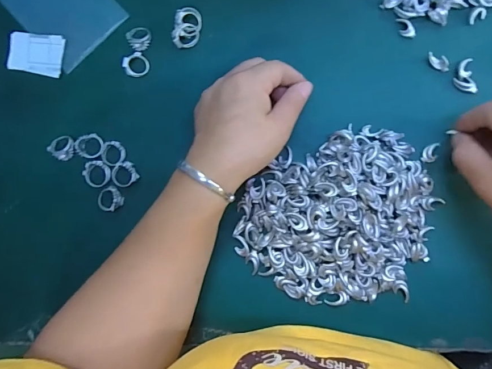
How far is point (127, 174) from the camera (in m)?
0.316
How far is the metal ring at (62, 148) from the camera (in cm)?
32.5
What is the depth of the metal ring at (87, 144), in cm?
32.6
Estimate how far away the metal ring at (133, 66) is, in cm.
32.9
